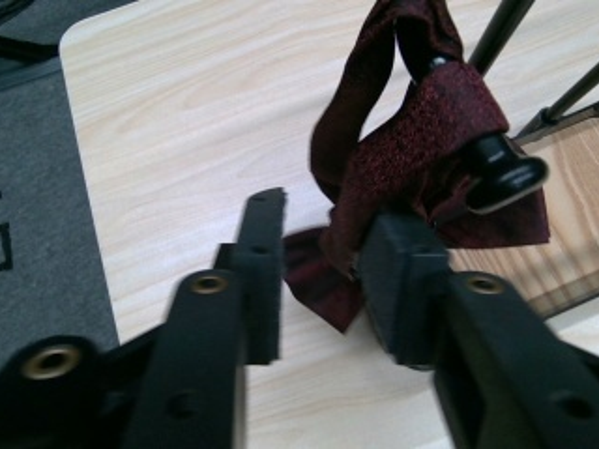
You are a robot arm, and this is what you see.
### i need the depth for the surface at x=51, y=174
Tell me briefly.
It's about 0.999 m away.

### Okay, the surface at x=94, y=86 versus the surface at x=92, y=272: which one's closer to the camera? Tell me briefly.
The surface at x=94, y=86, it seems.

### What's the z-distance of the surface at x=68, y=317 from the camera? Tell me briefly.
Roughly 0.887 m.

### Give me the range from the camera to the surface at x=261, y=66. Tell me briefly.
Estimated at 0.303 m.

